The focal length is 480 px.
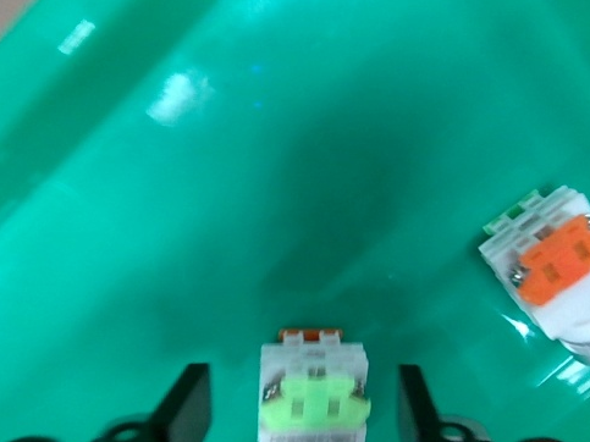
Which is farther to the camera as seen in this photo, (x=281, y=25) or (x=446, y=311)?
(x=446, y=311)

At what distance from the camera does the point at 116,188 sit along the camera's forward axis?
6.18 inches

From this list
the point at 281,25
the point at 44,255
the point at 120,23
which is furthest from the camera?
the point at 44,255

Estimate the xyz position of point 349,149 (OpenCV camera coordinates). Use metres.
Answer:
(0.018, -0.024, 0.157)

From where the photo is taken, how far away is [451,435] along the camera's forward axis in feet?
0.36

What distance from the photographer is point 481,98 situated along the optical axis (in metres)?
0.15

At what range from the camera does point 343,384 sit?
15.5cm

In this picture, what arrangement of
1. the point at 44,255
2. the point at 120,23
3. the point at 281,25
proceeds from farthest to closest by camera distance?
the point at 44,255 > the point at 281,25 > the point at 120,23

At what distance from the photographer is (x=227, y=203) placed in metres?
0.16

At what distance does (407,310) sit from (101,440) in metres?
0.11

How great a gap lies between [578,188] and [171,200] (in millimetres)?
145

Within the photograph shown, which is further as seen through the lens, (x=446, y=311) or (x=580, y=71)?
(x=446, y=311)

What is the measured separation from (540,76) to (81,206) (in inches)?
6.21

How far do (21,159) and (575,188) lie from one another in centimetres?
18.2

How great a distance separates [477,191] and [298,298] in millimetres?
75

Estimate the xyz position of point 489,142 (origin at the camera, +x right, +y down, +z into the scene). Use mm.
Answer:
(67, -27, 158)

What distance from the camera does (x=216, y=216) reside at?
6.39 inches

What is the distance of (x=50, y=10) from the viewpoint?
0.370 feet

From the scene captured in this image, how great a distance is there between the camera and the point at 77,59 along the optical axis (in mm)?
121

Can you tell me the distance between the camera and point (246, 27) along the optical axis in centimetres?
14.2

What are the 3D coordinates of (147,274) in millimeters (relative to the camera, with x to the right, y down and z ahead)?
(-51, 18, 168)

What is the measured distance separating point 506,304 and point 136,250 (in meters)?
0.14

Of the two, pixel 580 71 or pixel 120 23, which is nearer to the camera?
pixel 120 23
